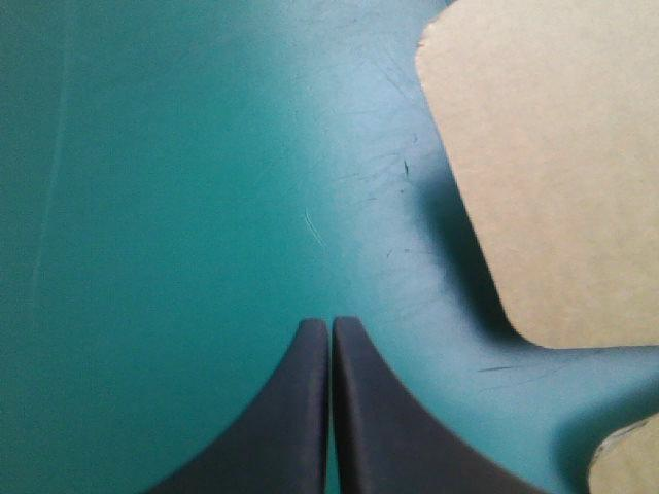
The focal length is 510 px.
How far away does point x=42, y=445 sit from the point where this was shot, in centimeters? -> 23.0 cm
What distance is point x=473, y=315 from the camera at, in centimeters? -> 22.3 cm
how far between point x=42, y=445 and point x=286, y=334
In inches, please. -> 4.7 in
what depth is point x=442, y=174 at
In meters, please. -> 0.241 m
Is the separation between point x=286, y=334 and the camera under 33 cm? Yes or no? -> yes
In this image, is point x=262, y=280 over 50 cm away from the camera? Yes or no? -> no
